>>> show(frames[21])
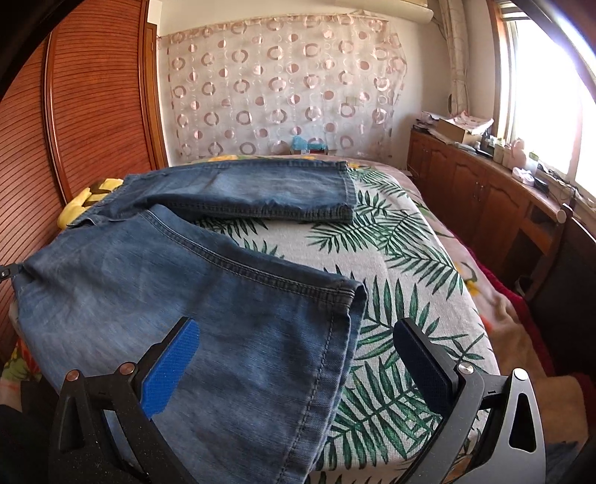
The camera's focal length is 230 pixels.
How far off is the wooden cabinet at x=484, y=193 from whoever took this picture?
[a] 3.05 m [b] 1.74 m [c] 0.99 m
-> c
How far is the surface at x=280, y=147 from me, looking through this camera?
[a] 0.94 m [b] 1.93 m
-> b
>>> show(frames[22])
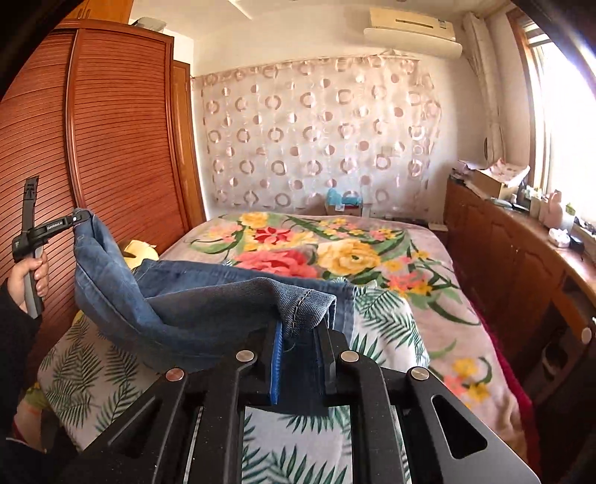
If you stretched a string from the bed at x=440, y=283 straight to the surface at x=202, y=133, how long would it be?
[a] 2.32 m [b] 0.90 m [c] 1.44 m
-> a
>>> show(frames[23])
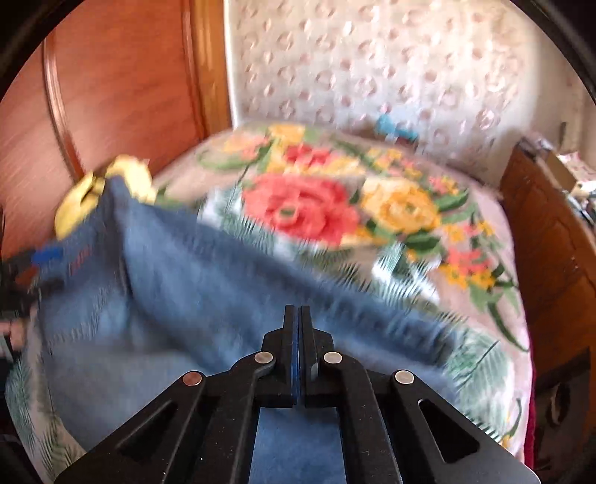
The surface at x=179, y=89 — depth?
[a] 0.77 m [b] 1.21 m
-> a
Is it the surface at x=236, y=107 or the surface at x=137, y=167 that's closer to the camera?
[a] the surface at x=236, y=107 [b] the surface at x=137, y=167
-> b
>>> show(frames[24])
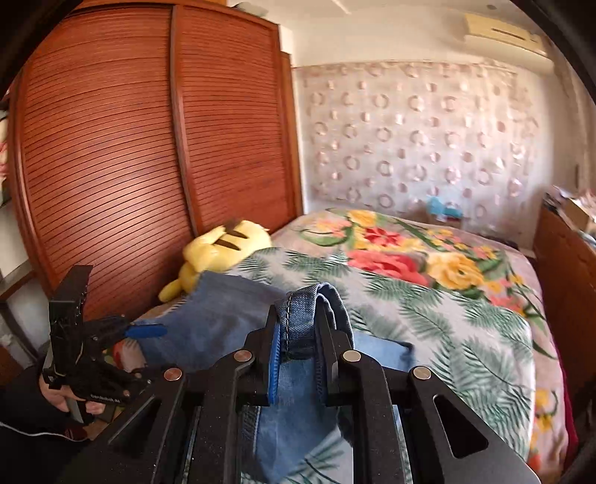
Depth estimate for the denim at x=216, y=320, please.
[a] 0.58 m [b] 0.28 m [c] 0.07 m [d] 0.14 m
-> b
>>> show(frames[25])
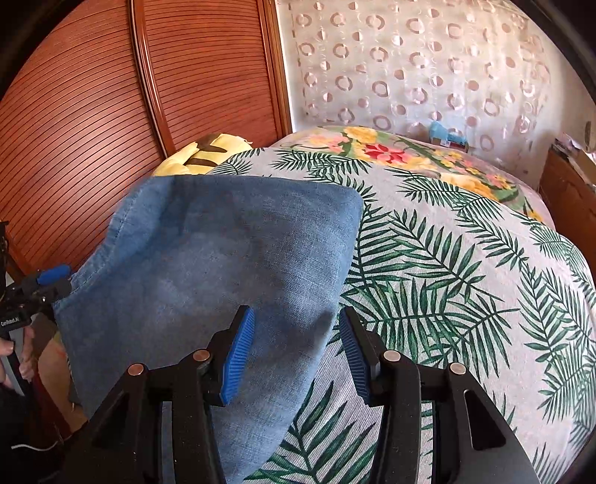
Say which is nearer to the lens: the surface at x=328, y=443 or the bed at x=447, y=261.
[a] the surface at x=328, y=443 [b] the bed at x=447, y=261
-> a
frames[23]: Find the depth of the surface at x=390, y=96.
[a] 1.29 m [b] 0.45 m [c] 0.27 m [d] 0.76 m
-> a
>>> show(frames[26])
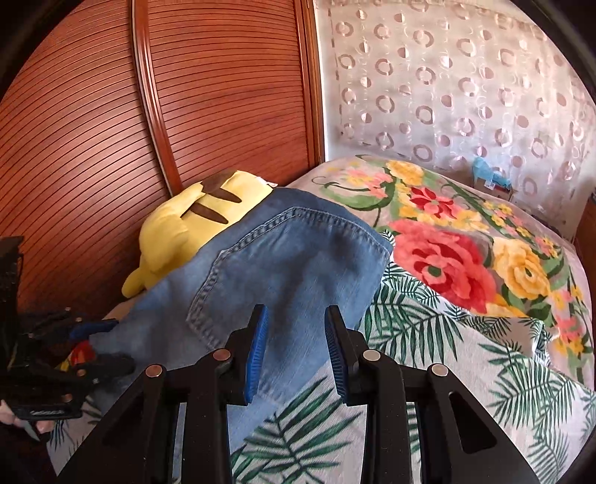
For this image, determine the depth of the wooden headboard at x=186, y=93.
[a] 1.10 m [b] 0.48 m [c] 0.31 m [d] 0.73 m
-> b
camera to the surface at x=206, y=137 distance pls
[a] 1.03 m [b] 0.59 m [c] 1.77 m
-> b
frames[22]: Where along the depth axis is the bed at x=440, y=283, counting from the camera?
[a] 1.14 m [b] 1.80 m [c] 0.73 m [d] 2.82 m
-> c
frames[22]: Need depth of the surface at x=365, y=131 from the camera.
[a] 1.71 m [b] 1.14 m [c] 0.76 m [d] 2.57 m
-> a
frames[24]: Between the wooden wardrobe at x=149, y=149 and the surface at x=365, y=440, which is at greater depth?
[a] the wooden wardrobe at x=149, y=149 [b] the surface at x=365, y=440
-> a
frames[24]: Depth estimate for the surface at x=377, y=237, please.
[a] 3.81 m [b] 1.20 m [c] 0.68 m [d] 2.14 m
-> b
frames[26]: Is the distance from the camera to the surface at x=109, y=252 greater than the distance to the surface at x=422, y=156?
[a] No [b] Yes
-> a
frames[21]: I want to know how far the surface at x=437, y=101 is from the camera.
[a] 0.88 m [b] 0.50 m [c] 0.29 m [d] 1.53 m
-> d
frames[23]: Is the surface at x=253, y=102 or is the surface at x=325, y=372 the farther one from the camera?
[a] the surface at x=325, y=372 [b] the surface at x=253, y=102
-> b
